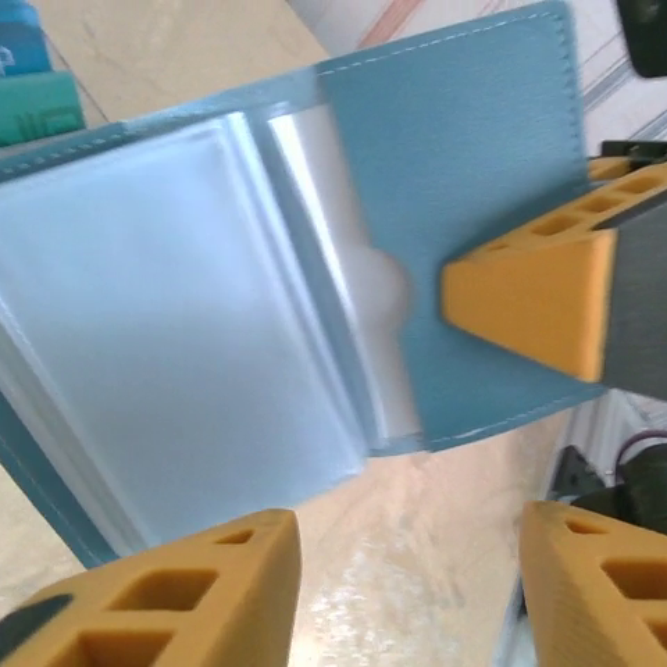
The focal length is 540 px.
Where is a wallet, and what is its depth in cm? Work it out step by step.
Location: (203, 327)
Edge pixels: (232, 90), (341, 482)
Apparent size = sqrt((341 - 232)^2 + (482 - 90)^2) = 407 px
Real size ≈ 10.0 cm
Distance from the camera = focal length * real size / apparent size = 540 * 10.0 / 407 = 13.3 cm
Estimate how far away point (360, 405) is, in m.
0.15
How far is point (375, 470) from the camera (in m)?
0.38
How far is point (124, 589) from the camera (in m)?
0.07
